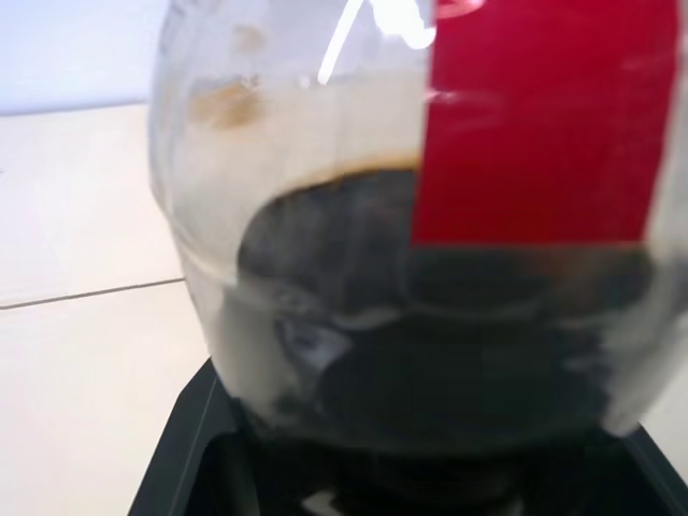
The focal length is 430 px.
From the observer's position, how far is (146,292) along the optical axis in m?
0.234

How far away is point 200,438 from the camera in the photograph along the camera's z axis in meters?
0.065

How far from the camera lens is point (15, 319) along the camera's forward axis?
0.222m

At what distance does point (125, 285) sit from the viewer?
24.0cm

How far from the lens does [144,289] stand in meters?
0.237
